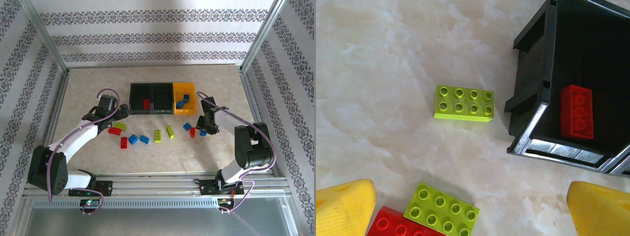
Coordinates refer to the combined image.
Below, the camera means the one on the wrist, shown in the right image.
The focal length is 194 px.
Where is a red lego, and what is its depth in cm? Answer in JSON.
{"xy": [577, 112], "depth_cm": 23.6}
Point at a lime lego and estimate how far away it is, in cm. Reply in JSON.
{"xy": [441, 211], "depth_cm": 17.4}
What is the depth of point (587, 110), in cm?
23.8
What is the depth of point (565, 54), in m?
0.280
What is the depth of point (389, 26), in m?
0.223
